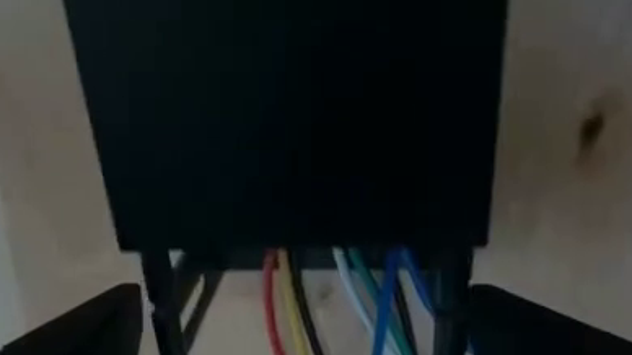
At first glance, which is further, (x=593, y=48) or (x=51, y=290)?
(x=51, y=290)

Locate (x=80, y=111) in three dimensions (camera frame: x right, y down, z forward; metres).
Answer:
(-0.053, -0.015, 0.115)

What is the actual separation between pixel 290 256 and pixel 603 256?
0.068 m

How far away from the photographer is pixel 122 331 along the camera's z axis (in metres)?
0.088

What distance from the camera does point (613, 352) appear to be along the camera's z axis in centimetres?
7.6

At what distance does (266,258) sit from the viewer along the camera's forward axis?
12.5cm

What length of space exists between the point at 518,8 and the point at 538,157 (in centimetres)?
3.0

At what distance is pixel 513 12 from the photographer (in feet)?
0.340

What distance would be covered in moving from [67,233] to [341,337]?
7.4cm

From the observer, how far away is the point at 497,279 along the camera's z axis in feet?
0.400

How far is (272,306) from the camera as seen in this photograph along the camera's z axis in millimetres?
129

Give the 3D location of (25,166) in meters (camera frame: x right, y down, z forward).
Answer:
(-0.071, -0.003, 0.121)

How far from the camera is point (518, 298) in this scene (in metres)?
0.097

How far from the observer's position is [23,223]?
0.127m

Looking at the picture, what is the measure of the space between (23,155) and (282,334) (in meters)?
0.077

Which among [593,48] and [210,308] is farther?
[210,308]

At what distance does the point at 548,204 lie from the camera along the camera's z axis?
11.6cm

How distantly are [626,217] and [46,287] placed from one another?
0.139m

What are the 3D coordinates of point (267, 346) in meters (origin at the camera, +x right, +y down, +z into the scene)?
(-0.013, 0.043, 0.133)
